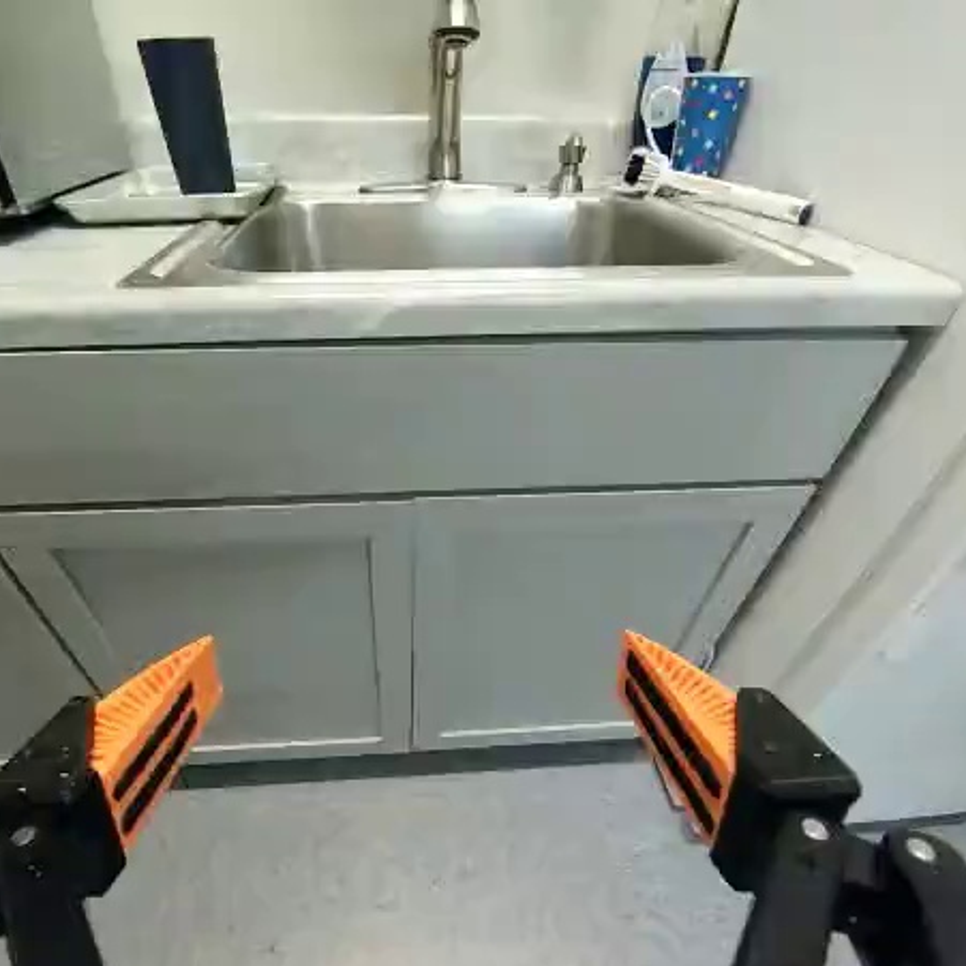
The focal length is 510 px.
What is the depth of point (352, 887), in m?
0.822
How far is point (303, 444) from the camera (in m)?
0.490
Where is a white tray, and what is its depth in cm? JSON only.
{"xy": [133, 198], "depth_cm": 58.5}
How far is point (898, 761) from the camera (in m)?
0.724
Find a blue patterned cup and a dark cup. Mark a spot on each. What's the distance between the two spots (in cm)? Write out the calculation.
Blue patterned cup: at (716, 95), depth ~ 66.9 cm
Dark cup: at (183, 65), depth ~ 57.0 cm
Gap across the image ~ 66.9 cm
Depth gap = 66.9 - 57.0 = 9.9 cm
Straight-line distance = sqrt(gap across the image**2 + depth gap**2) = sqrt(66.9**2 + 9.9**2) = 67.6 cm
